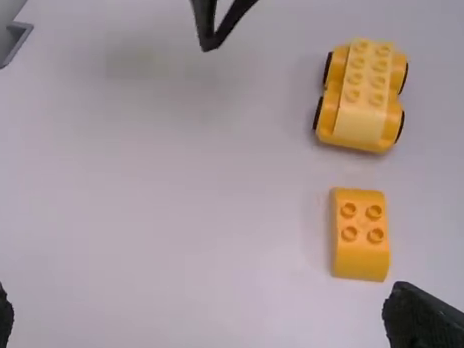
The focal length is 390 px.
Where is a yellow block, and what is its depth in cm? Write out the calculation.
Position in the image: (361, 237)
Endpoints: (360, 190), (361, 279)
Size in pixels = √((361 - 360)² + (279 - 190)²) = 89 px
Actual size ≈ 5.8 cm
Depth = focal length × actual size / size in pixels = 390 × 5.8 / 89 = 25.4 cm
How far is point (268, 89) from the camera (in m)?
0.337
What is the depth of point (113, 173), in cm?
31.6
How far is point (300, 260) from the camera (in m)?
0.263
